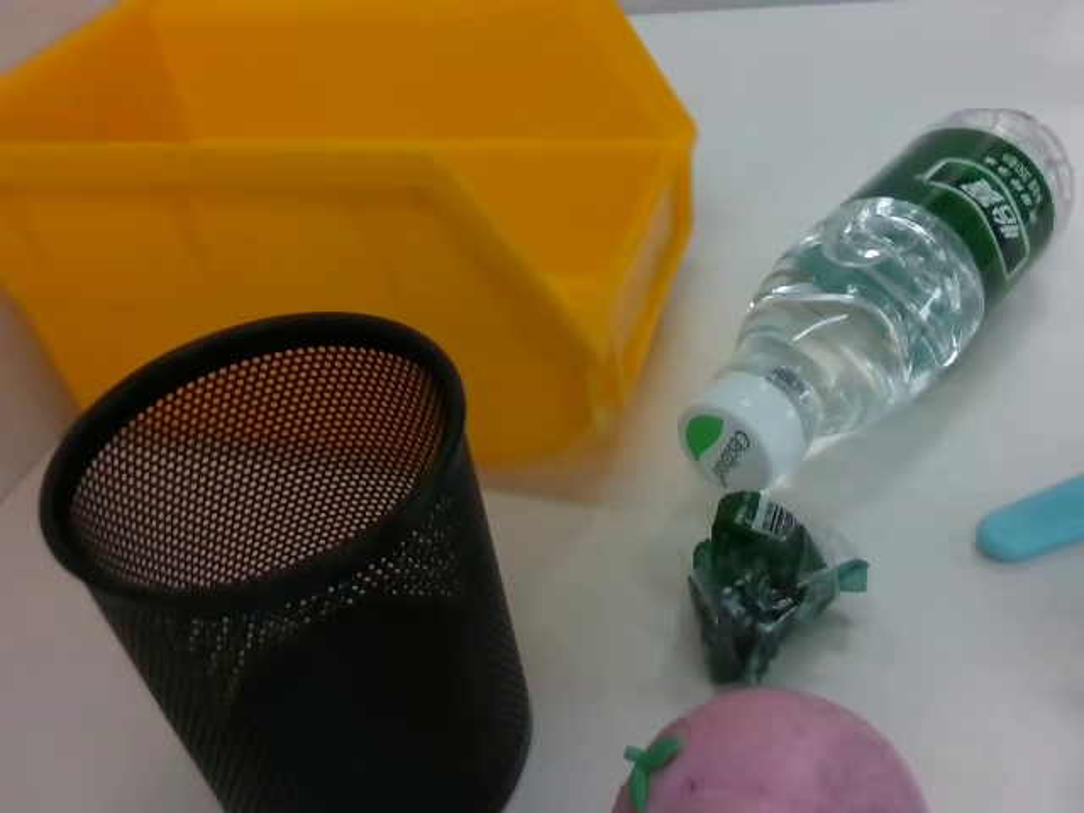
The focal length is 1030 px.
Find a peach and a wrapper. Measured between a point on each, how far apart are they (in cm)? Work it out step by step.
Peach: at (773, 761), depth ≈ 18.6 cm
Wrapper: at (761, 585), depth ≈ 25.5 cm
Gap across the image ≈ 2.4 cm
Depth gap = 25.5 - 18.6 = 6.9 cm
Straight-line distance = sqrt(gap across the image^2 + depth gap^2) = sqrt(2.4^2 + 6.9^2) = 7.3 cm
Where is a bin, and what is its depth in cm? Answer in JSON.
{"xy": [375, 202], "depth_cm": 27.1}
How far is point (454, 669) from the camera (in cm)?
21.4
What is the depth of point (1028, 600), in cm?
26.9
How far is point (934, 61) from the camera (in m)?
0.531
